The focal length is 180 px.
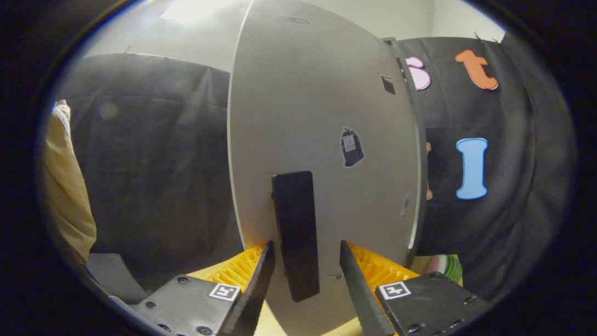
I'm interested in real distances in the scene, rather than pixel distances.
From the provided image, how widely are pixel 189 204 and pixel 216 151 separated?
1.144 ft

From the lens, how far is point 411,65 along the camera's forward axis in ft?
1.974

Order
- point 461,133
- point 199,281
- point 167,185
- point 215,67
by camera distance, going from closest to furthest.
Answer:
point 199,281
point 461,133
point 167,185
point 215,67

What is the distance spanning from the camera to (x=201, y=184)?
814 mm

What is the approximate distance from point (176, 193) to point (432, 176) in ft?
3.902

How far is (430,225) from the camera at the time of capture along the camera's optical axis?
648 millimetres

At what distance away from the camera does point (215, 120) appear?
874 millimetres

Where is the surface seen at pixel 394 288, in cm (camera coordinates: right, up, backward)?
(4.6, -6.7, -5.8)

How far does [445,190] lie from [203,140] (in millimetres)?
1192

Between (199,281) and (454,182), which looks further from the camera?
(454,182)

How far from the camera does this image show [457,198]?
546 millimetres

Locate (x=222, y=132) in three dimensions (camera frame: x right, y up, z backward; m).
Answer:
(-0.420, 0.223, -0.910)

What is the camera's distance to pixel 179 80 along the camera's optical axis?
67.7cm

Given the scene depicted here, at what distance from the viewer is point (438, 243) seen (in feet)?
1.989

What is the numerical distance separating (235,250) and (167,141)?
0.778 m

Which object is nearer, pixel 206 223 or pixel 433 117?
pixel 433 117

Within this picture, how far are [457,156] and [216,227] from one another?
123.6cm

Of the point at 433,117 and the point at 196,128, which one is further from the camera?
the point at 196,128

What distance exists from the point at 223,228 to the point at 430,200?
42.28 inches

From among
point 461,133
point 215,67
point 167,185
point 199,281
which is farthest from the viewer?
point 215,67

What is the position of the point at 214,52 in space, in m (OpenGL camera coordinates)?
(-0.544, 0.834, -0.803)

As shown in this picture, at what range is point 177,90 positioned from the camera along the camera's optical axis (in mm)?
683

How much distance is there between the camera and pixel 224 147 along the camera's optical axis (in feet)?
3.017
